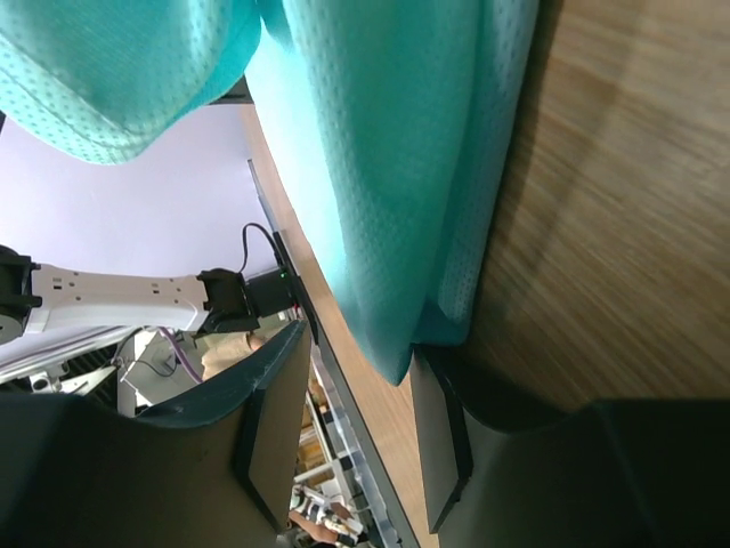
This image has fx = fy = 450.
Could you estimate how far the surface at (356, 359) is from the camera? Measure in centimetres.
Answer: roughly 35.7 cm
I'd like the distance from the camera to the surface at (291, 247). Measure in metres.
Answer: roughly 0.593 m
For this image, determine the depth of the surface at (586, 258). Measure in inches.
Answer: roughly 2.5 in
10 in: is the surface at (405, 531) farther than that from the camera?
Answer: yes
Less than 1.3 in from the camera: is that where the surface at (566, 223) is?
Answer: no
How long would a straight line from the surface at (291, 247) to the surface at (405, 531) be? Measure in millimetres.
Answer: roughly 356 mm
